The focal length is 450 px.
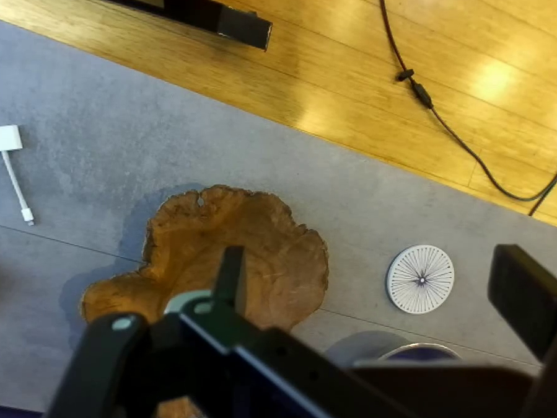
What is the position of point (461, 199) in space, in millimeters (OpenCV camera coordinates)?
(262, -14, 649)

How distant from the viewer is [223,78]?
4.236ft

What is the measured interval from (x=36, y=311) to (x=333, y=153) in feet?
1.377

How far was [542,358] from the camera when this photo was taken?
12.8 cm

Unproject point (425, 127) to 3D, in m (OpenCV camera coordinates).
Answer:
(0.465, -0.257, 1.437)

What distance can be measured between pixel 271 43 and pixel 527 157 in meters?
0.914

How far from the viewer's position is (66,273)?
1.822 feet

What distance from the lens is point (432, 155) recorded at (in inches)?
57.47

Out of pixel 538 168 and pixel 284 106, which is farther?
pixel 538 168

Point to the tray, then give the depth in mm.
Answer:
(270, 228), 558 mm

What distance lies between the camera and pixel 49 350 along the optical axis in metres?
0.567

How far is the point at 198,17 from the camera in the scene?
1.128 metres

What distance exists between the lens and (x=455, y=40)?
137.5 cm

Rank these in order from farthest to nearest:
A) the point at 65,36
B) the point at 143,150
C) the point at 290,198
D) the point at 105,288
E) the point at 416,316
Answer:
the point at 65,36, the point at 416,316, the point at 290,198, the point at 143,150, the point at 105,288

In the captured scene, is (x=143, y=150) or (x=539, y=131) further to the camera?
(x=539, y=131)

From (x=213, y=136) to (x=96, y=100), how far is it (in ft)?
0.456

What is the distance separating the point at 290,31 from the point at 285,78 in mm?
129

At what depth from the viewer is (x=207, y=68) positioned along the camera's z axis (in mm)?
1277
